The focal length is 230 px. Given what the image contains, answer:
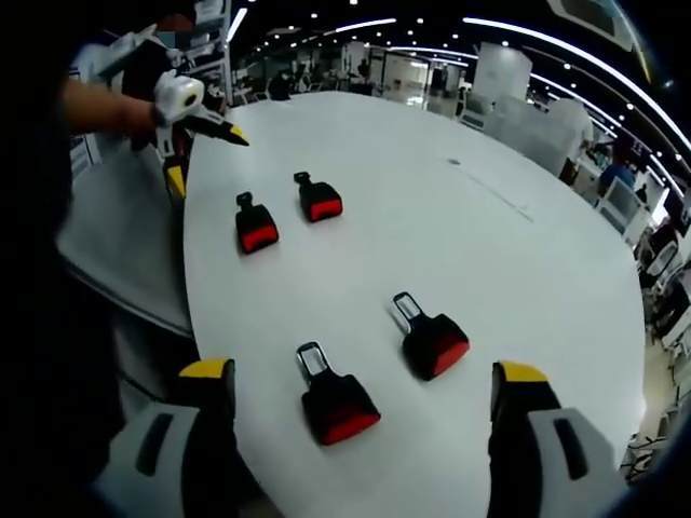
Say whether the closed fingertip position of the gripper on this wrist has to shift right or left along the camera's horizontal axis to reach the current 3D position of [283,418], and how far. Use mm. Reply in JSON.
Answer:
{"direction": "left", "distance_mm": 62}

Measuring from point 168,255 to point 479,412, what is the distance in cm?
43.3

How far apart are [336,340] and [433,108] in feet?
17.270

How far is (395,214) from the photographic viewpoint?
0.333 metres

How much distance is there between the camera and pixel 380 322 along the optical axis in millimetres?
220

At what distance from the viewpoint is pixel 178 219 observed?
34.5 cm

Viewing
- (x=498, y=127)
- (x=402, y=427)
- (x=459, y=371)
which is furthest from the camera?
(x=498, y=127)

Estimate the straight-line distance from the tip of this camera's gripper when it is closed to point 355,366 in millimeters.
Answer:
70

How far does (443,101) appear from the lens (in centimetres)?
364.6

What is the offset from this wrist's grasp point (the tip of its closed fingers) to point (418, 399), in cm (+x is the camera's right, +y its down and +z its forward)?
(5.3, 5.5, 4.3)

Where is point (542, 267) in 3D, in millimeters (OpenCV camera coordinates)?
(308, 3, 277)

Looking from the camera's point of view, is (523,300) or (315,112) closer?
(523,300)

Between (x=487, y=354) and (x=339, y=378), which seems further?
(x=487, y=354)

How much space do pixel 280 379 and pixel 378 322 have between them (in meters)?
0.108

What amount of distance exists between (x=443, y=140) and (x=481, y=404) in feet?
2.405

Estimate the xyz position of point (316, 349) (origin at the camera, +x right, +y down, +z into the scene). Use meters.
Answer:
(-0.033, 0.077, 0.198)

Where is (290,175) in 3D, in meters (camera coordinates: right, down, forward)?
(-0.120, -0.175, 0.410)

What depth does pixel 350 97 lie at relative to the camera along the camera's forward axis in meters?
1.180

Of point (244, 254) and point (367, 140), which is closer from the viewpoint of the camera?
point (244, 254)

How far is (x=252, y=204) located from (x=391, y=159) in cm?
32.0

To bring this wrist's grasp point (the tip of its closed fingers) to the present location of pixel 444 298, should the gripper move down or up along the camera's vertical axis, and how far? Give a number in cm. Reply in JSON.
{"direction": "up", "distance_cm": 2.5}

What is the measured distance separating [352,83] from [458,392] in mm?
5506

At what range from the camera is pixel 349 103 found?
101.7 cm

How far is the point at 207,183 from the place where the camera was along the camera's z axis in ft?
1.324

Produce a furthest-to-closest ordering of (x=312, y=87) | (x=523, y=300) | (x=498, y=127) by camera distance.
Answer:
(x=312, y=87) → (x=498, y=127) → (x=523, y=300)

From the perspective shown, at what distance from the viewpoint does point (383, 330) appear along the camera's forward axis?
21.3cm

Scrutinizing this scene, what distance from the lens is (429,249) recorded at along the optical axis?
11.30 inches
